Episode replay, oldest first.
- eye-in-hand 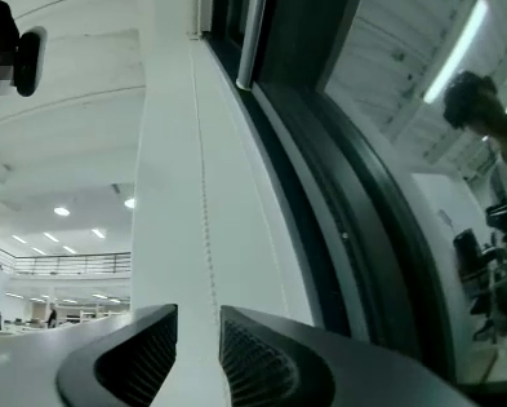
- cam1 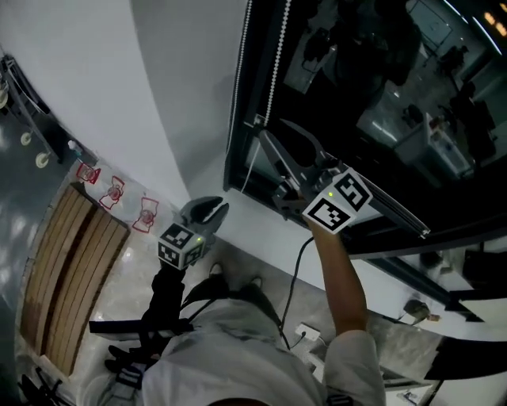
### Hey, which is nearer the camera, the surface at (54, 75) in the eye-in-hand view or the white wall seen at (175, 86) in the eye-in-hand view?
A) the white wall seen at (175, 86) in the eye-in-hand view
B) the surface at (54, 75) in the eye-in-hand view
A

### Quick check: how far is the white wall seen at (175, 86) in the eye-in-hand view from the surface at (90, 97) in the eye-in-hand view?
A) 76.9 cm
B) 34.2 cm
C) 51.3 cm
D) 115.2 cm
D

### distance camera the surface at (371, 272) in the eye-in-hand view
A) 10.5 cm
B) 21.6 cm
B

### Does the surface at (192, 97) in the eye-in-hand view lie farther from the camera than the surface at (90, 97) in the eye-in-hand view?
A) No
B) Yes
A

